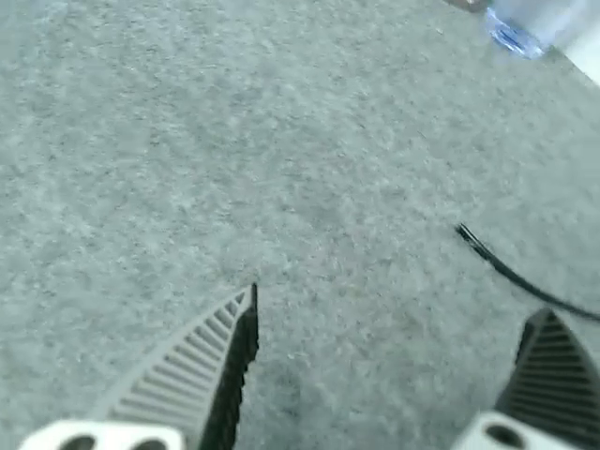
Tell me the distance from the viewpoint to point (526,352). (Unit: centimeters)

9.4

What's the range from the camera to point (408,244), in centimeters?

21.9

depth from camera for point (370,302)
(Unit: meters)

0.197

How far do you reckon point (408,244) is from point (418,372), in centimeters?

6.4

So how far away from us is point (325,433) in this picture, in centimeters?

16.3

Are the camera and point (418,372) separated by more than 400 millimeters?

no

